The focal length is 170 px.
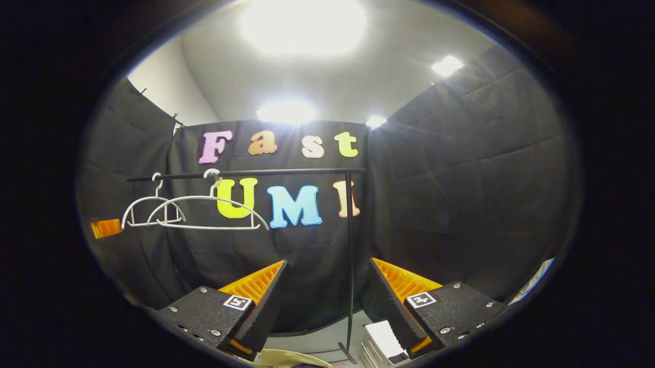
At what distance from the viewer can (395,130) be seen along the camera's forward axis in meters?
0.99

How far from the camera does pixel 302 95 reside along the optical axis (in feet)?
7.06

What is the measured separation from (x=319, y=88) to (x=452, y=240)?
8.343 ft

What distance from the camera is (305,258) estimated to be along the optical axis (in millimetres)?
930

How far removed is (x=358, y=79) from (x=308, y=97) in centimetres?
83.5

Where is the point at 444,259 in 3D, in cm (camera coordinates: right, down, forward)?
(53.0, 37.2, 53.7)

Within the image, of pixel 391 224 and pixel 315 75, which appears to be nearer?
pixel 391 224

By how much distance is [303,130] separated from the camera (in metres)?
1.26

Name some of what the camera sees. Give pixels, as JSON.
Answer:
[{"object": "hamper", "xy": [286, 358]}]

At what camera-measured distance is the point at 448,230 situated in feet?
1.84

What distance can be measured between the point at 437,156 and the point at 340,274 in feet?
3.28

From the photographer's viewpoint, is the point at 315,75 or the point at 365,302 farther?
the point at 315,75

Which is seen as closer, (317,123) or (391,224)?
(391,224)

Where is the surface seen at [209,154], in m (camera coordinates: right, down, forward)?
(-0.940, -0.303, 1.017)

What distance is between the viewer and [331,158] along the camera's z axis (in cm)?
123.1

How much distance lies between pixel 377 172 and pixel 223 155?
3.893 feet

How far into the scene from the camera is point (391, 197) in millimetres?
991

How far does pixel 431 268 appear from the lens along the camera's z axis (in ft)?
1.95
